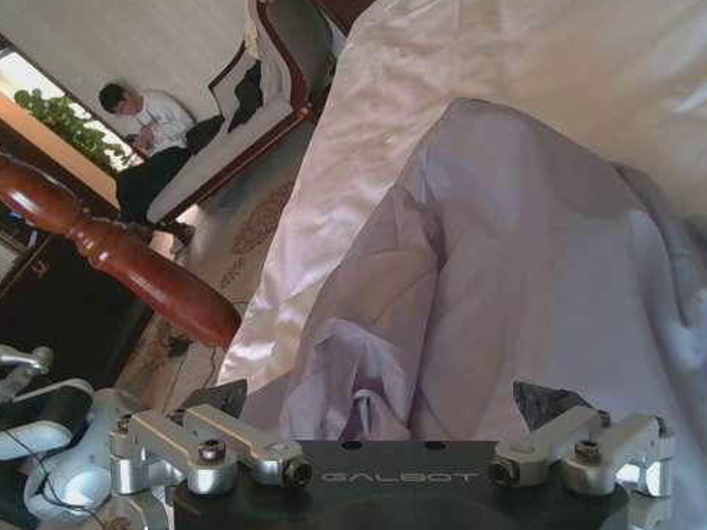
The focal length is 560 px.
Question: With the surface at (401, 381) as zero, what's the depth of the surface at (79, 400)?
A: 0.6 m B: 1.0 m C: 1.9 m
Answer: C

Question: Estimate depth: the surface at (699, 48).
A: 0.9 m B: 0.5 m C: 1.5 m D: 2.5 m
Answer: B

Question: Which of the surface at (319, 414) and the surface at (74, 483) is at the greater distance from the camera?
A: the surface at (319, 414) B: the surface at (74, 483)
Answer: B

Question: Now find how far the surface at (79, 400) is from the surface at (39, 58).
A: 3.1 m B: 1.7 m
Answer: A

